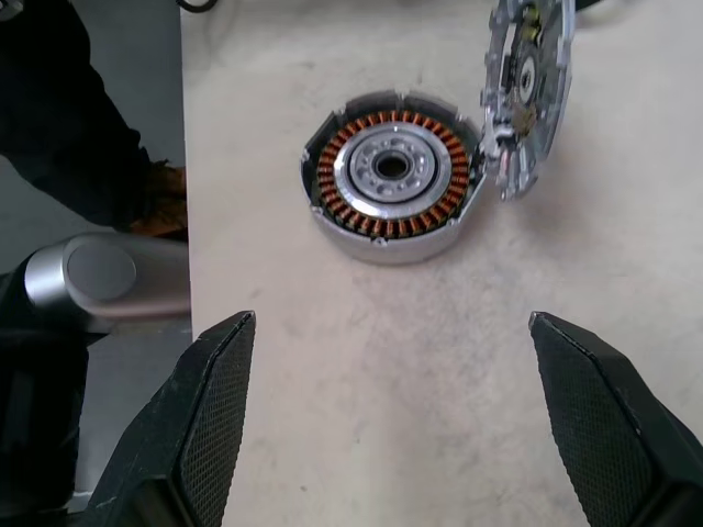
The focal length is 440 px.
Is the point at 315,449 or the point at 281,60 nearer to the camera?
the point at 315,449

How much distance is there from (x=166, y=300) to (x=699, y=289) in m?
0.388

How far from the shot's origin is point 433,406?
180 millimetres

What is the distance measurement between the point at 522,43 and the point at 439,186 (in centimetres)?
6.6

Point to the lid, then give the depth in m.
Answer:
[527,94], 0.160 m

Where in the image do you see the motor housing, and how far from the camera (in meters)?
[394,176], 0.212 meters

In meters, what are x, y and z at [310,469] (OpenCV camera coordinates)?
(-0.013, 0.082, 0.173)

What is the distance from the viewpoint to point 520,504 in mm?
161

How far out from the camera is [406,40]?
27.9 cm

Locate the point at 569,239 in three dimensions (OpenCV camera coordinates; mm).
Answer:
(108, -12, 207)

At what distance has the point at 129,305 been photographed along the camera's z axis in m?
0.374

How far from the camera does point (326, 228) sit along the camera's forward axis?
0.674 feet

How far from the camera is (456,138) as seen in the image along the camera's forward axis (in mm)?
216

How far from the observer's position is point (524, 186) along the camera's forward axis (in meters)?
0.153

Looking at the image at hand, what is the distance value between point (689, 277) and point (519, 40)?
0.130 meters

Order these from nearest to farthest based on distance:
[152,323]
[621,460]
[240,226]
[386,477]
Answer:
[621,460] < [386,477] < [240,226] < [152,323]

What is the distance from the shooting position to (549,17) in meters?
0.135

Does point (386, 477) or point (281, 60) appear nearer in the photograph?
point (386, 477)

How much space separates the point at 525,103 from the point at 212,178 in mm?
165
